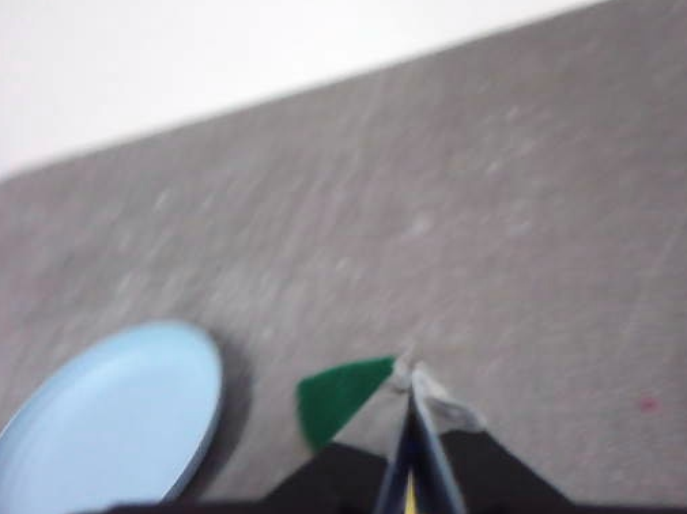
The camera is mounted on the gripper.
[request] Does the plate near (95, 438) lie closer than 700 millimetres to the tips of the claw? Reply YES or NO.
[reply] YES
[request] From the tips of the fingers, how far is it to the cloth near (336, 399) in mm?
[reply] Around 248 millimetres, I'd say.
